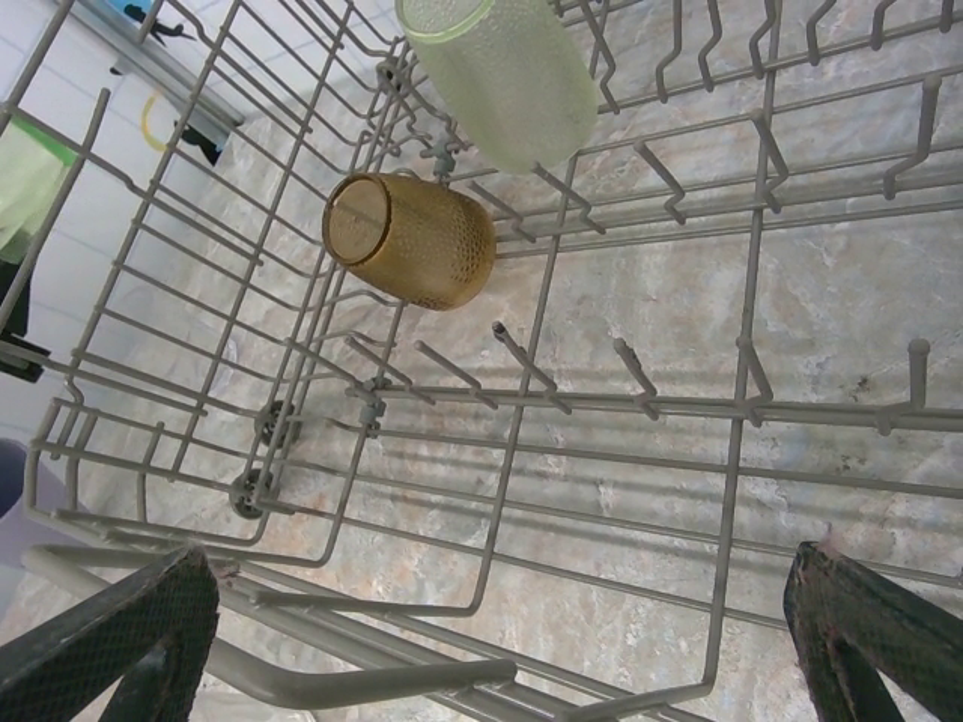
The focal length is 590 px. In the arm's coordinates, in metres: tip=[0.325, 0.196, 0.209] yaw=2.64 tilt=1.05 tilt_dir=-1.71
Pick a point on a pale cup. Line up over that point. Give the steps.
Pale cup: pixel (497, 68)
Where the gripper would land: (753, 634)
Error right in the picture ≈ -0.043 m
Error up in the picture ≈ 0.245 m
Picture right, in the arm's axes = (cos(yaw), sin(yaw)) = (cos(2.64), sin(2.64)) = (-0.877, 0.481)
Picture up, in the arm's axes = (-sin(yaw), cos(yaw)) = (-0.481, -0.877)
Move = error right * picture right + error up * picture up = -0.043 * (-0.877, 0.481) + 0.245 * (-0.481, -0.877) = (-0.080, -0.236) m
Goal = tip + move = (0.325, 0.196) + (-0.080, -0.236) = (0.245, -0.040) m
Distance to move = sqrt((-0.080)^2 + (-0.236)^2) = 0.249 m
Lined up already (within 0.02 m)? 0.249 >= 0.02, so no
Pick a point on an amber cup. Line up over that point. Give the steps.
Amber cup: pixel (410, 238)
Where the gripper would land: (753, 634)
Error right in the picture ≈ -0.107 m
Error up in the picture ≈ 0.181 m
Picture right, in the arm's axes = (cos(yaw), sin(yaw)) = (cos(2.64), sin(2.64)) = (-0.877, 0.481)
Picture up, in the arm's axes = (-sin(yaw), cos(yaw)) = (-0.481, -0.877)
Move = error right * picture right + error up * picture up = -0.107 * (-0.877, 0.481) + 0.181 * (-0.481, -0.877) = (0.007, -0.210) m
Goal = tip + move = (0.325, 0.196) + (0.007, -0.210) = (0.332, -0.014) m
Distance to move = sqrt(0.007^2 + (-0.210)^2) = 0.210 m
Lined up already (within 0.02 m)? 0.210 >= 0.02, so no
